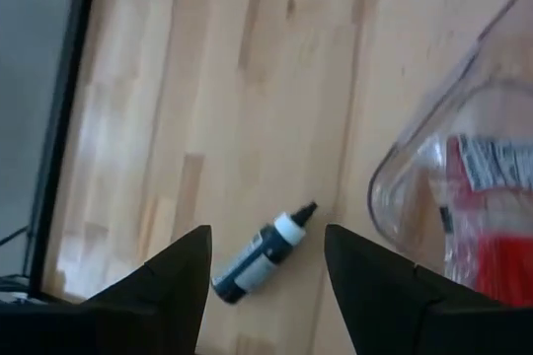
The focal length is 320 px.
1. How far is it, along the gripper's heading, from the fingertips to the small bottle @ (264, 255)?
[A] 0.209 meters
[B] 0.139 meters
B
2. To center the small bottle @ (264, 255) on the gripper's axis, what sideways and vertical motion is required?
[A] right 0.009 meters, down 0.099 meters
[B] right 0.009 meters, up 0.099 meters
A
